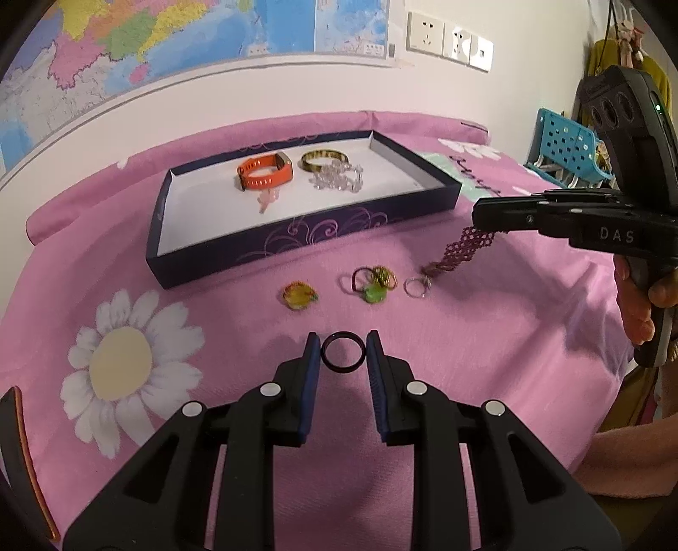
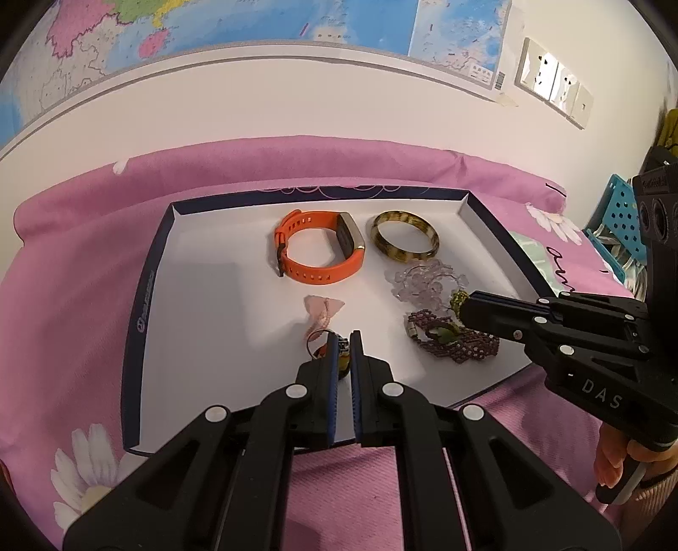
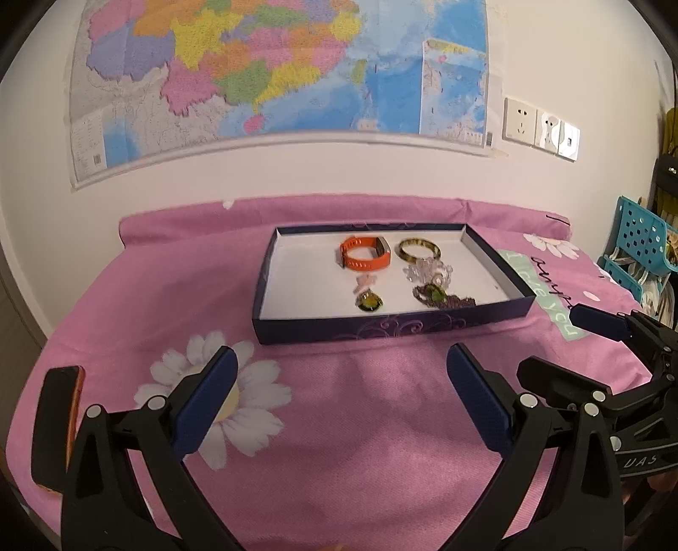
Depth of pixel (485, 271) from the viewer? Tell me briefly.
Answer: Around 326 mm.
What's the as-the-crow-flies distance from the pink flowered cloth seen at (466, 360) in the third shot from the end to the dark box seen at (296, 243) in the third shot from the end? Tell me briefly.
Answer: I'd say 149 mm.
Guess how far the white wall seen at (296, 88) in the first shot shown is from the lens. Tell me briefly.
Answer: Around 342 mm.
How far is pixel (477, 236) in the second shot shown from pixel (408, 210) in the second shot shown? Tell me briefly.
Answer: Looks like 82 mm.
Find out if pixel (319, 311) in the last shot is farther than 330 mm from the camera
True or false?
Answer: false
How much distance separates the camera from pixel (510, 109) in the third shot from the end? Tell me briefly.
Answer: Its depth is about 519 mm.
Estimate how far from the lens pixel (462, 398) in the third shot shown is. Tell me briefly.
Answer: About 90 mm.
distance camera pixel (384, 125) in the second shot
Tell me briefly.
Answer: It's roughly 275 mm from the lens.
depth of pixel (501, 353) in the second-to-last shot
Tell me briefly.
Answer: About 159 mm.
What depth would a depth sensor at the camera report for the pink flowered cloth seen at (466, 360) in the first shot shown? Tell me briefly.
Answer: It's 144 mm away.
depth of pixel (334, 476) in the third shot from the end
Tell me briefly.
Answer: Around 98 mm.
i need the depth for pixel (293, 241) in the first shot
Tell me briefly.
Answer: About 199 mm.
